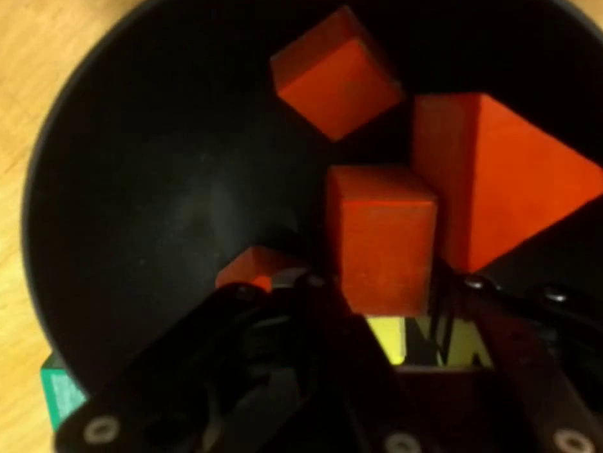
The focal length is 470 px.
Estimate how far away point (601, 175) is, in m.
0.118
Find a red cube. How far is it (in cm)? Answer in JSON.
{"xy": [338, 91], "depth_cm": 14.0}
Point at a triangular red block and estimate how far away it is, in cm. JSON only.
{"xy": [524, 181], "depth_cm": 12.0}
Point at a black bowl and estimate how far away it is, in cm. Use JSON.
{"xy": [157, 136], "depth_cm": 15.1}
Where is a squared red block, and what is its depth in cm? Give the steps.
Position in the image: (386, 253)
Edges: (334, 241), (434, 241)
Apparent size = 434 - 334 = 100 px
True size ≈ 3.0 cm
Distance from the camera = focal length · true size / apparent size = 470 · 3.0 / 100 = 14.1 cm
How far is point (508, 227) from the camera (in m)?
0.124
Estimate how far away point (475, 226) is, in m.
0.124
